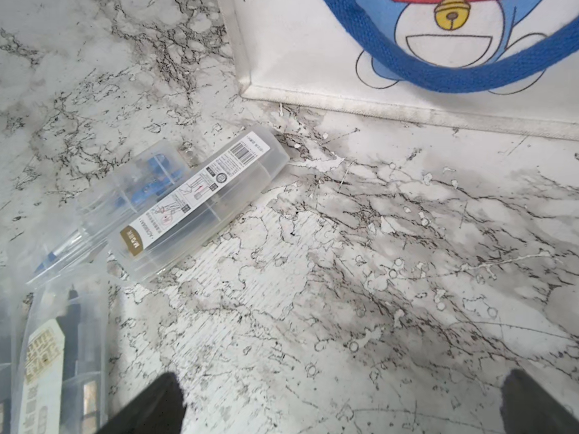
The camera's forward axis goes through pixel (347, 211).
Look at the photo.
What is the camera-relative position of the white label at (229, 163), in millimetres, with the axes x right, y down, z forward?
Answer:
(-80, -26, 245)
